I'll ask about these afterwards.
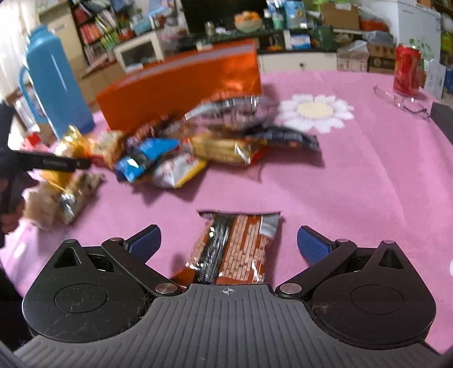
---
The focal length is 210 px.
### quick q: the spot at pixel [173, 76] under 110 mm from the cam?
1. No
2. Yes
1.

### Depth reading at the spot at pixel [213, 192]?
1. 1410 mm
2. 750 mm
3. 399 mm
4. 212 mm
4.

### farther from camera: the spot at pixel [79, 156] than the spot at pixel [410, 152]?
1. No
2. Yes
2.

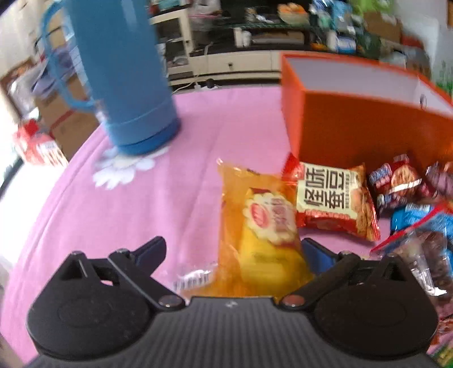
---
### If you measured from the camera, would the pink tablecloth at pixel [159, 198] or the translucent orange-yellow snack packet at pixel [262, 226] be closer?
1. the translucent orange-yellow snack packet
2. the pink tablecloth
1.

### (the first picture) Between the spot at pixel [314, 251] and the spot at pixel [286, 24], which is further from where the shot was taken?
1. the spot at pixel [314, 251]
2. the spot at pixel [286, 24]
2.

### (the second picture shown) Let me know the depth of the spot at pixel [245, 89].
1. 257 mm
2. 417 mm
2.

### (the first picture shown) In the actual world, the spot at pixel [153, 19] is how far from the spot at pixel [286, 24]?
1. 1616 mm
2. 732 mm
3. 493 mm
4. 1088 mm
4.

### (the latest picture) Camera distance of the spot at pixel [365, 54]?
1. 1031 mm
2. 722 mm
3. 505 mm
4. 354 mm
1.

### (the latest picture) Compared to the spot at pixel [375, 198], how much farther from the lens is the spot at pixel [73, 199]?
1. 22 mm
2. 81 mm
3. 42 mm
2.

